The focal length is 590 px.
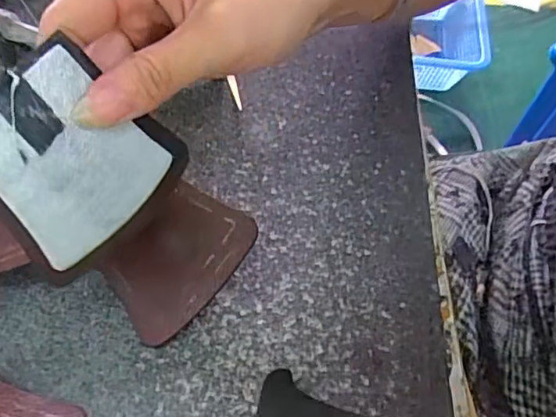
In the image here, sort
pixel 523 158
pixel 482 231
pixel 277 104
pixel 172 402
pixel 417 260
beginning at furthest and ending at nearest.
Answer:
pixel 523 158, pixel 482 231, pixel 277 104, pixel 417 260, pixel 172 402

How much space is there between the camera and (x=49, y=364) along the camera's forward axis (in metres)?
0.285

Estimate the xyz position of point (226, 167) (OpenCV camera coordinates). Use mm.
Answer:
(-30, -24, 340)

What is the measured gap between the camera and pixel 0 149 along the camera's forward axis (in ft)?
0.652

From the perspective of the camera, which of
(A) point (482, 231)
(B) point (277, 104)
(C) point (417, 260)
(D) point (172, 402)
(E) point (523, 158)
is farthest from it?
(E) point (523, 158)

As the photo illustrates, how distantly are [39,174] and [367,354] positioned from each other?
182mm

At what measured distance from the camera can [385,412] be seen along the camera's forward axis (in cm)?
28.8

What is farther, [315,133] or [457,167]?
[457,167]

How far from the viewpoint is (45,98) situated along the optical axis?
0.202m

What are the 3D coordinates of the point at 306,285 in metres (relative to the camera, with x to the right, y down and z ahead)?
(0.014, 0.040, 0.313)

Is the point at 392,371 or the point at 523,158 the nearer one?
the point at 392,371

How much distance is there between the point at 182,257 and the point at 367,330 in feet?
0.331

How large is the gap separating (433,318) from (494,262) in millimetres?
136

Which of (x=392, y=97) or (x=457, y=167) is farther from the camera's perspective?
(x=457, y=167)

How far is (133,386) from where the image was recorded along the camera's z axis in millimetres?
284

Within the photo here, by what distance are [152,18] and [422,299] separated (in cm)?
19.5

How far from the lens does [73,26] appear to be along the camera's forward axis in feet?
0.693

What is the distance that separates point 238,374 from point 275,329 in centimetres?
2.9

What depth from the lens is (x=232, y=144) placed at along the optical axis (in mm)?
346

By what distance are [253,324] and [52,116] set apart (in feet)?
0.496

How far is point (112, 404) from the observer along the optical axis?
0.918ft

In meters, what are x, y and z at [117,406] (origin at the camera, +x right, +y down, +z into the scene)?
(-0.077, 0.095, 0.280)

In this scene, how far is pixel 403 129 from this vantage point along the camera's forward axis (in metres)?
0.360
